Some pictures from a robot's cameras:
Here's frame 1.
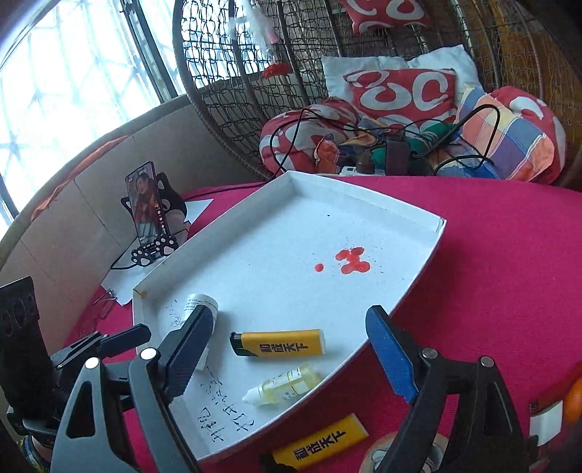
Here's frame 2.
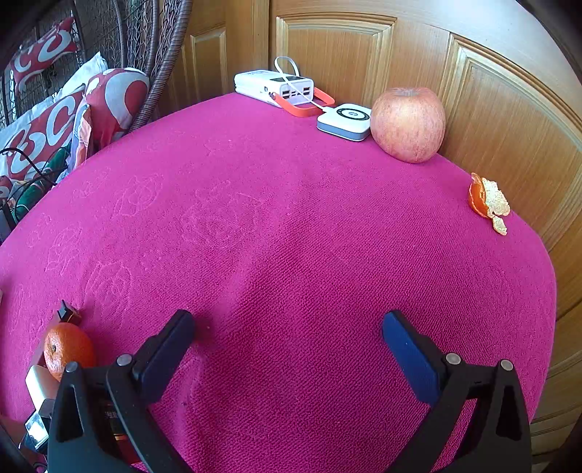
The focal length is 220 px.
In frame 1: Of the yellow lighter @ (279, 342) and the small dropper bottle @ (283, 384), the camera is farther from the yellow lighter.
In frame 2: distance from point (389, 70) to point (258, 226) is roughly 282 millimeters
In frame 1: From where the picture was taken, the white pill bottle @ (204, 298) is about 216 millimeters away.
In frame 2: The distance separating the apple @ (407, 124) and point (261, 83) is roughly 238 millimeters.
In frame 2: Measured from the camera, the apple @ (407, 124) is 163 millimeters away.
